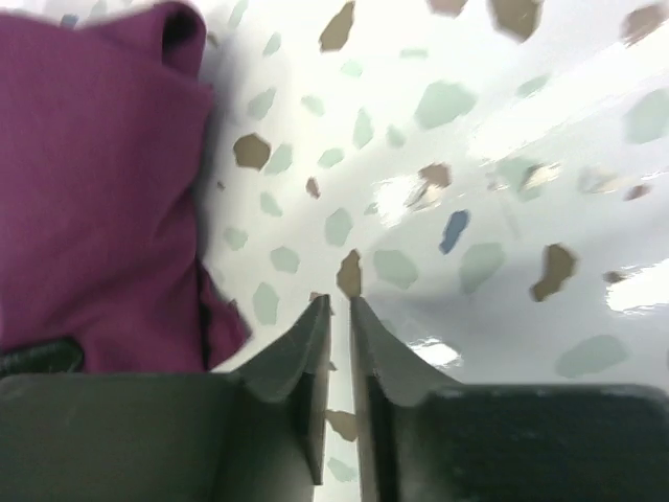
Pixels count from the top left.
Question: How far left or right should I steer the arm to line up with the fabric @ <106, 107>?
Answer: Left by 8.0 cm

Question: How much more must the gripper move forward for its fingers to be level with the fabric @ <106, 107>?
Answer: 4.7 cm

